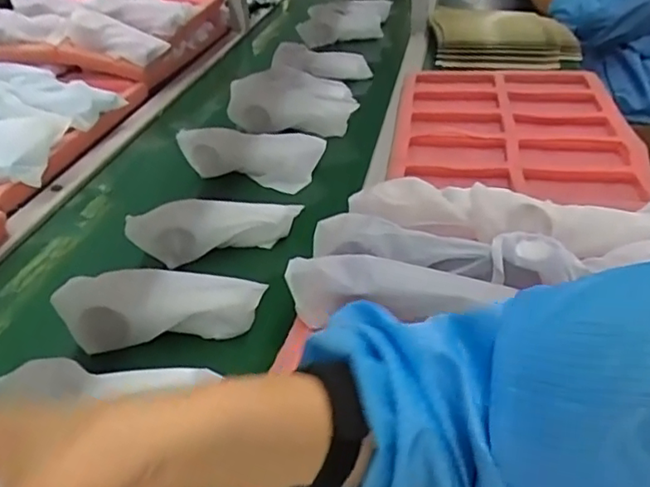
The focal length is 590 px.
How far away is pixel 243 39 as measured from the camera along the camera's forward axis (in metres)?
1.396

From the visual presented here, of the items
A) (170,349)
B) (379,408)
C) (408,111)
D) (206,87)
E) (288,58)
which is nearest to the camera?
(379,408)

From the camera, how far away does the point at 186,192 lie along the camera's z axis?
846 millimetres

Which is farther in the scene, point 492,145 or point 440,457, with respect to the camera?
point 492,145

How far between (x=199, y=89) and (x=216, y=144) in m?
0.440

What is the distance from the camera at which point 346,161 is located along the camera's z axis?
97.5 cm

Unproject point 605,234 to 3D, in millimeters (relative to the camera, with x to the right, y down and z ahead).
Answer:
(283, -9, 598)

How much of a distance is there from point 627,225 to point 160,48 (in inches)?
32.90

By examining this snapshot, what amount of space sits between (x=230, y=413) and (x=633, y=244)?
0.444 m

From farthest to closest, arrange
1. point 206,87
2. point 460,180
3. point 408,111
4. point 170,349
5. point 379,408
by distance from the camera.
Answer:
point 206,87 > point 408,111 > point 460,180 > point 170,349 > point 379,408

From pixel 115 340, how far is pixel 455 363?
1.172 ft

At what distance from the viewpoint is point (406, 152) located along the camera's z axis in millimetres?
836

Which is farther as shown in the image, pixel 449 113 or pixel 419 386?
pixel 449 113

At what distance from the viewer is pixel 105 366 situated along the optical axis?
22.19 inches

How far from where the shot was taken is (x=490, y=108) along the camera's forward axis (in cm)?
94.2

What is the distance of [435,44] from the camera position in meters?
1.212

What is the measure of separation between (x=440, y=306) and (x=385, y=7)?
1046mm

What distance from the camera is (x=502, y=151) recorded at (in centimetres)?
83.4

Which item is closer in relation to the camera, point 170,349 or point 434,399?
point 434,399

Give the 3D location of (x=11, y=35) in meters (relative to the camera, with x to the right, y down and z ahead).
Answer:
(-0.562, -0.374, 1.062)

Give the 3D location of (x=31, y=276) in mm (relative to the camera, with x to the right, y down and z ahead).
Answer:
(-343, 38, 692)

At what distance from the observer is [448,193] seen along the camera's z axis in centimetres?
65.3

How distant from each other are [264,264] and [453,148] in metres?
0.331
